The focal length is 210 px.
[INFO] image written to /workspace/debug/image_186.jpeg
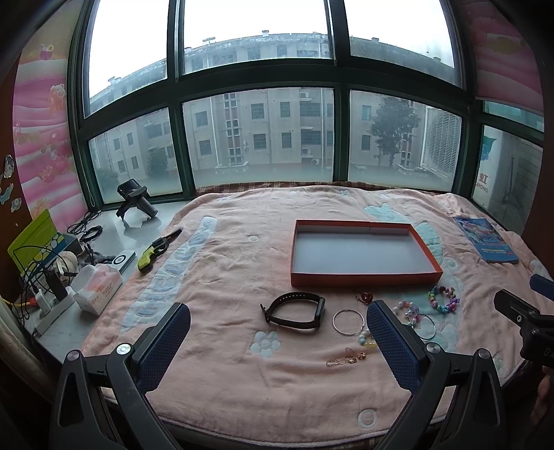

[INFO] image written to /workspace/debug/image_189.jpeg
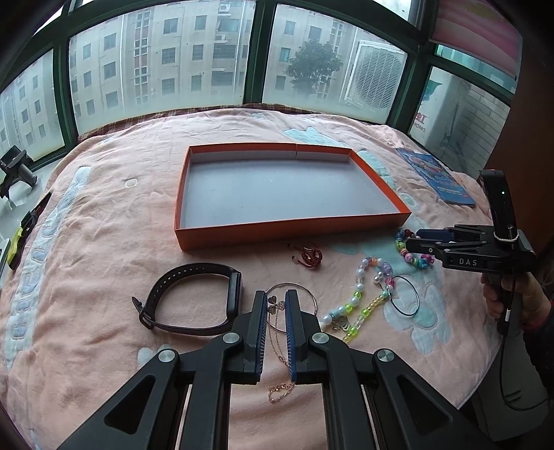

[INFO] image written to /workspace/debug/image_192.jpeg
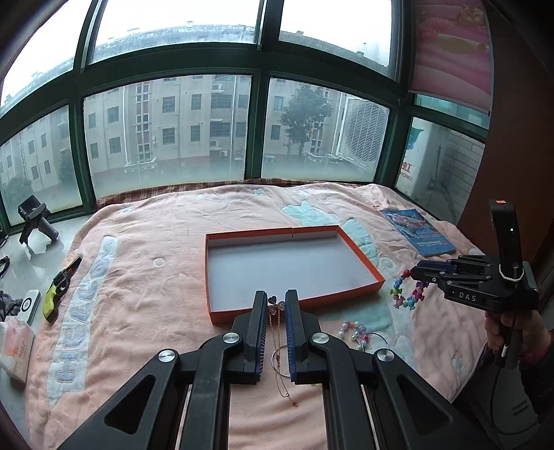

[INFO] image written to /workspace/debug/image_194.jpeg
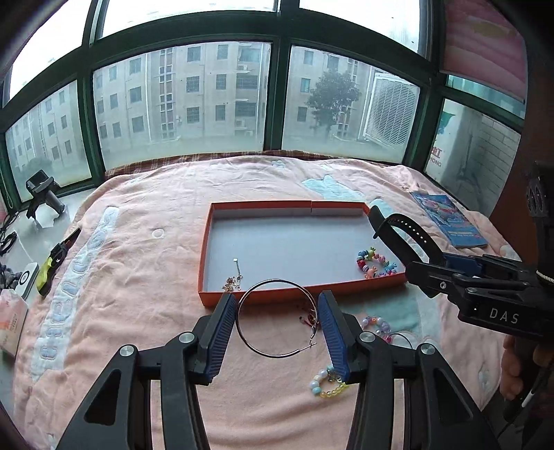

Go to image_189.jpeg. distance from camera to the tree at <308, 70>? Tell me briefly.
50.8 cm from the camera.
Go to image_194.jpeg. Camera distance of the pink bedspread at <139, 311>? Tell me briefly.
About 21.6 cm from the camera.
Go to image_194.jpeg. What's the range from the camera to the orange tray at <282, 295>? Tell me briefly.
About 24.1 cm.
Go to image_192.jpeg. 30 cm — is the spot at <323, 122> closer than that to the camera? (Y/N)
N
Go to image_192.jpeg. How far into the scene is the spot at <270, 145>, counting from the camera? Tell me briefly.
67.6 cm from the camera.
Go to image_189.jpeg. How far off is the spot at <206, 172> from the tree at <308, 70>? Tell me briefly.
Roughly 52.6 cm.
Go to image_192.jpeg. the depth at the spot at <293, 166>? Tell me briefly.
The depth is 75.5 cm.
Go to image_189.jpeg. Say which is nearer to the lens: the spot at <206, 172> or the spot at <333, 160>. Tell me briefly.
The spot at <206, 172> is closest.
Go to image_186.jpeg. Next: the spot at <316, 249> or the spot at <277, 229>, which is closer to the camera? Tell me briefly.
The spot at <316, 249>, it seems.
